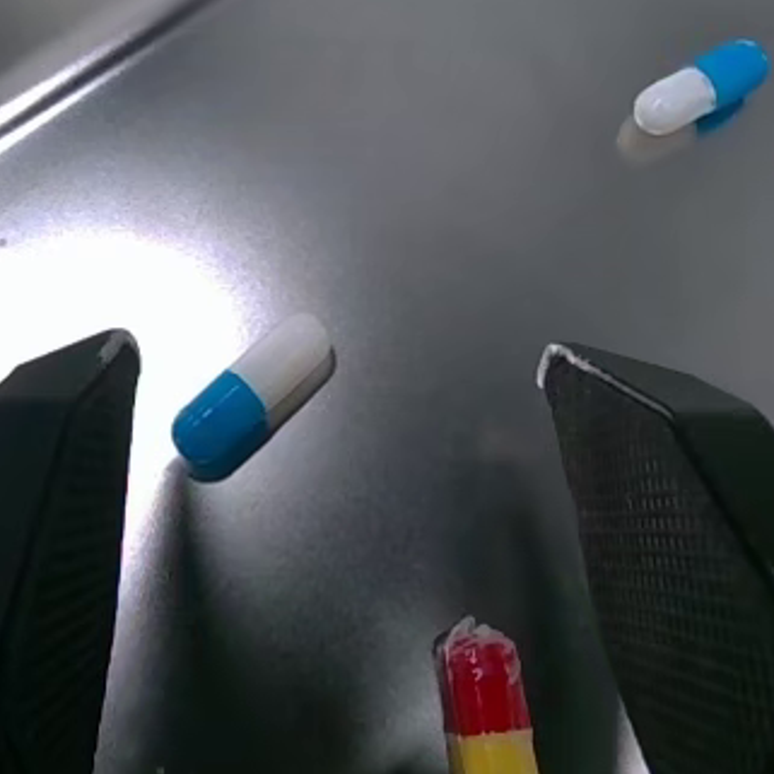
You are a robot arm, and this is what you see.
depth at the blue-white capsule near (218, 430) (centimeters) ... 12
